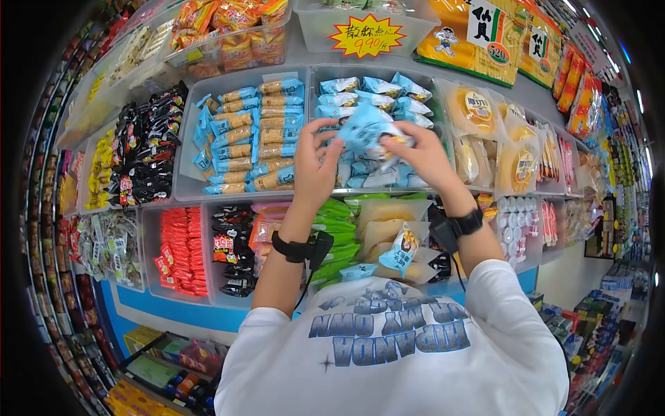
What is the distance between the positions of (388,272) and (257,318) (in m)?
0.280

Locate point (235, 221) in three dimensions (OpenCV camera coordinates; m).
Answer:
(-0.297, 0.018, 0.538)

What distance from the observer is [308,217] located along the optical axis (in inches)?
13.05

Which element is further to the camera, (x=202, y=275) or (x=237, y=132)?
(x=202, y=275)

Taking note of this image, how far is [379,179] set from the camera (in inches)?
16.35

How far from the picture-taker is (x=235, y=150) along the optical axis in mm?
450

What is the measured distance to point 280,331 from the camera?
26.8 centimetres

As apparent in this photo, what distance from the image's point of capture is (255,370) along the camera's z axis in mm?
193

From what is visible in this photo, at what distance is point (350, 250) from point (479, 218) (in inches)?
12.04

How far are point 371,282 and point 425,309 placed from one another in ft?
0.531

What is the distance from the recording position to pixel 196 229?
0.527 meters

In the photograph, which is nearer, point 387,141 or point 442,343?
point 442,343

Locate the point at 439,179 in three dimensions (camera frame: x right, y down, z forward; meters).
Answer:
(0.148, -0.054, 0.299)

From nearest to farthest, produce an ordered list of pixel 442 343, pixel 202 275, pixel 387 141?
pixel 442 343 < pixel 387 141 < pixel 202 275

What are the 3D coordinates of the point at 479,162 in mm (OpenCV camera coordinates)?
(314, -121, 407)

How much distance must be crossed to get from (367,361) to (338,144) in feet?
0.936

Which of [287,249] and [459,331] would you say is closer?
[459,331]

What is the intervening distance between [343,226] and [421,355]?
0.344 meters

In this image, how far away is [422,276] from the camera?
45.7cm

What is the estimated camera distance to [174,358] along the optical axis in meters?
0.891

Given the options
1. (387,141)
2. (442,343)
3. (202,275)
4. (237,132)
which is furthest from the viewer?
(202,275)

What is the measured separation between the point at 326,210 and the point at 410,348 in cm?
34.3

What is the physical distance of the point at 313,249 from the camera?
0.373 metres
